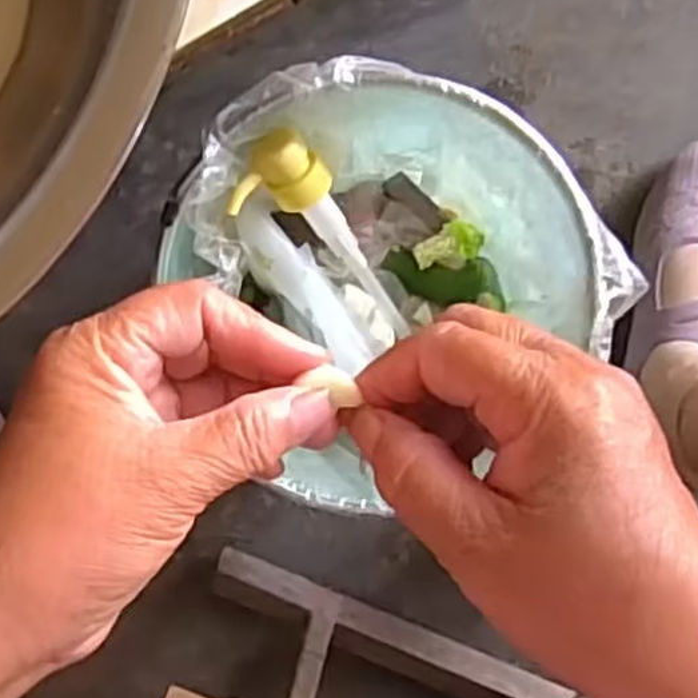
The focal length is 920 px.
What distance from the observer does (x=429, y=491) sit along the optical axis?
248mm

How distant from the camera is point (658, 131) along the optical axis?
676mm

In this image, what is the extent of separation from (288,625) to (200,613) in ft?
0.220

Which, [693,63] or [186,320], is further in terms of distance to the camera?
[693,63]

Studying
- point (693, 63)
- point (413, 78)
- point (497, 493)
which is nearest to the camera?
point (497, 493)

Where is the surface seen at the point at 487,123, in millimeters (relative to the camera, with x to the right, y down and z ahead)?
(65, -112, 462)

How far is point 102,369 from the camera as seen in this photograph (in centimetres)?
24.2

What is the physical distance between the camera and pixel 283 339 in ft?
0.866

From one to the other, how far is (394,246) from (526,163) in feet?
0.504

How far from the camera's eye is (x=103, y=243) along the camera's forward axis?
26.42 inches

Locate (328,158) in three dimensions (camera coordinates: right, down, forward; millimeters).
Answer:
(-13, -102, 483)

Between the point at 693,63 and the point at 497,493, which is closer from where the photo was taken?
the point at 497,493

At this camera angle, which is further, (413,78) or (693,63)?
(693,63)

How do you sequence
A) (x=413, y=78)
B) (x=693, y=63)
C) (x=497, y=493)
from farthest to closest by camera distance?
(x=693, y=63)
(x=413, y=78)
(x=497, y=493)

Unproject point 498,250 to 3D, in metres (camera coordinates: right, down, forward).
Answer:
(0.087, -0.062, 0.584)

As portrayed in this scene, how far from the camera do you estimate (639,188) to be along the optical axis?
0.675 meters

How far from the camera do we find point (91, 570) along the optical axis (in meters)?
0.225

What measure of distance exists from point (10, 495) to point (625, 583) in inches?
5.87

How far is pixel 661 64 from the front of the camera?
67.2cm

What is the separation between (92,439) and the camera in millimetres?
232

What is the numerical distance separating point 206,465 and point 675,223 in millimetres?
484

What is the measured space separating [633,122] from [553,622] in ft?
1.695

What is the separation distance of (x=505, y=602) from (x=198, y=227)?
0.923 feet
